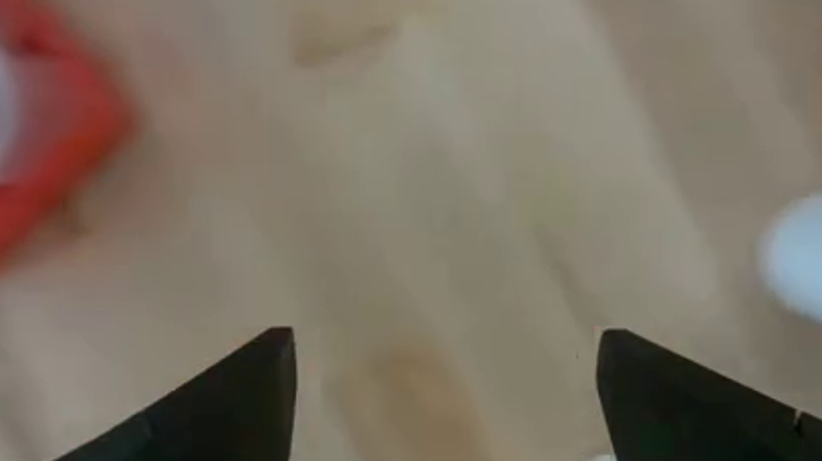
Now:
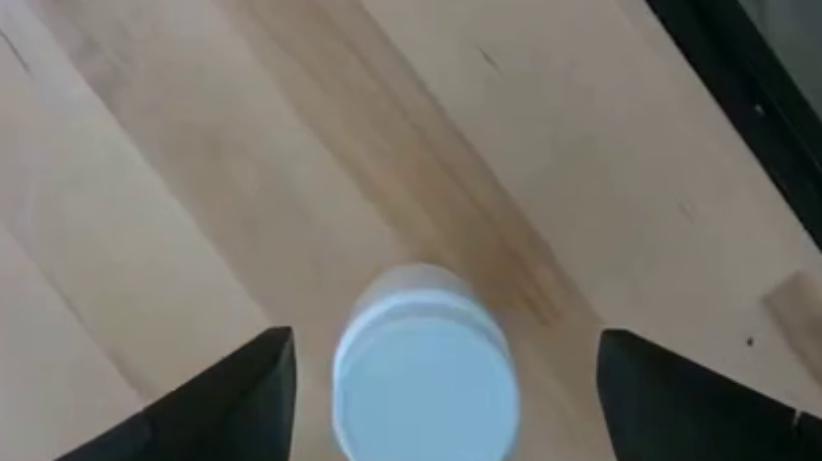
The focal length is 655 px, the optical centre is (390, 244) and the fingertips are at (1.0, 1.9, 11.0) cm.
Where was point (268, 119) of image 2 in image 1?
[734, 38]
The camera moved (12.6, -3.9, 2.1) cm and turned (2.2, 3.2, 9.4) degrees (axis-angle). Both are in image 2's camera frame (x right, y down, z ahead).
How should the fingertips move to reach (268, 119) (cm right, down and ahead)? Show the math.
Same point in image 1: (734, 38)
Lens distortion: small
Without the rotation = (734, 38) rotated by (-2.2, -3.2, -9.4) degrees = (650, 22)
Disparity in x = 650 - 268 = 382 px
Pixels from centre = 650 - 390 = 260 px
Depth = (focal length · move right - pixels from centre · move ahead) / disparity = (655 · 12.6 - 260 · 2.1) / 382 = (8253 - 546) / 382 = 7707 / 382 = 20.2 cm
Right of the camera = (x - centre x) · depth / focal length = (268 - 390) · 20.2 / 655 = -3.8 cm
Down from the camera = (y - centre y) · depth / focal length = (119 - 244) · 20.2 / 655 = -3.9 cm
Offset = (right, down, depth) - fingertips = (-3.8, -3.9, 20.2) - (1.0, 1.9, 11.0) = (-4.8, -5.8, 9.2) cm
Is that point where the fingertips would close? no
